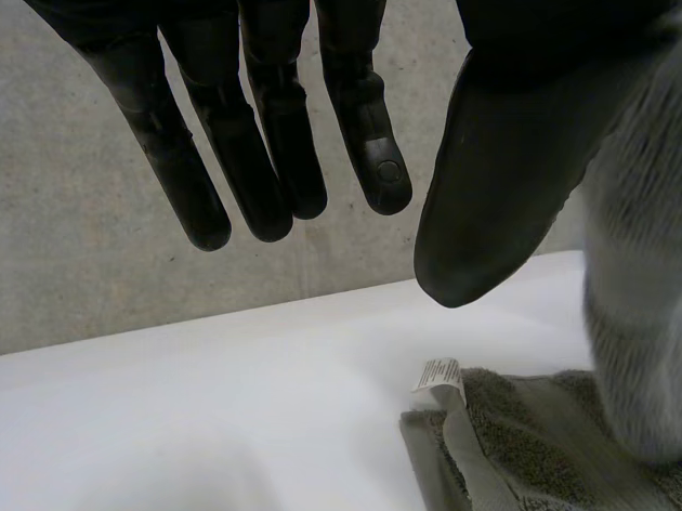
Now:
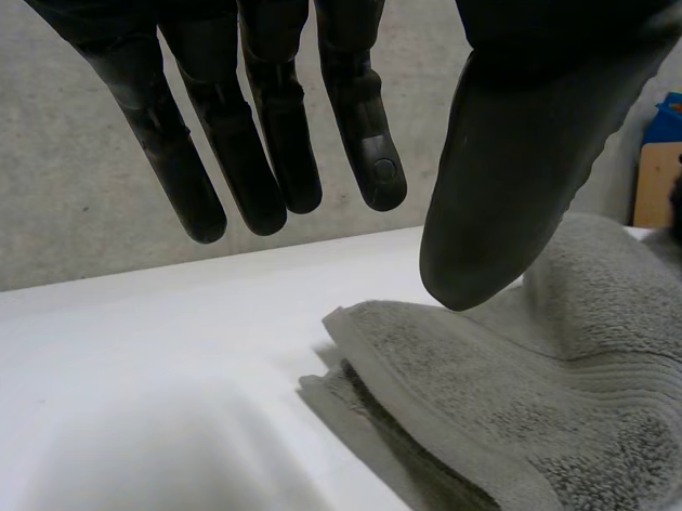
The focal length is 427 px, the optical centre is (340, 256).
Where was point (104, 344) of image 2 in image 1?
[203, 395]
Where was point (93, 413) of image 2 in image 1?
[209, 467]
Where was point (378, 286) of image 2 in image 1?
[455, 335]
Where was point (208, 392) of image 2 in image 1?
[311, 450]
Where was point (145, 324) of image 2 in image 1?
[236, 374]
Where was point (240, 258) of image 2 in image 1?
[311, 302]
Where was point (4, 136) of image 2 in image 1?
[108, 197]
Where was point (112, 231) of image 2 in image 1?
[194, 278]
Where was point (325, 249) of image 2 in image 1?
[393, 293]
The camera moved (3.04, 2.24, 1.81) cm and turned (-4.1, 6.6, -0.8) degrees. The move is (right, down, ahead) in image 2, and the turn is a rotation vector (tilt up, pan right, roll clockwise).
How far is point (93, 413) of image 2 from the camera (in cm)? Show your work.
Match in image 1: (209, 467)
Lens distortion: small
With the camera's turn undone = (209, 467) rotated by (4.1, -6.6, 0.8) degrees = (155, 436)
Disparity in x = 155 - 93 = 62 px
Pixels from centre = 155 - 340 = -185 px
Depth = (focal length × move right - pixels from centre × move ahead) / disparity = (427 × 3.04 - (-185) × 1.81) / 62 = (1298.08 - (-334.85)) / 62 = 1632.93 / 62 = 26.3 cm
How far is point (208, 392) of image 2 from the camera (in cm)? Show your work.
Match in image 1: (311, 450)
Lens distortion: small
With the camera's turn undone = (311, 450) rotated by (4.1, -6.6, 0.8) degrees = (260, 416)
Disparity in x = 260 - 208 = 52 px
Pixels from centre = 260 - 340 = -80 px
Depth = (focal length × move right - pixels from centre × move ahead) / disparity = (427 × 3.04 - (-80) × 1.81) / 52 = (1298.08 - (-144.8)) / 52 = 1442.88 / 52 = 27.7 cm
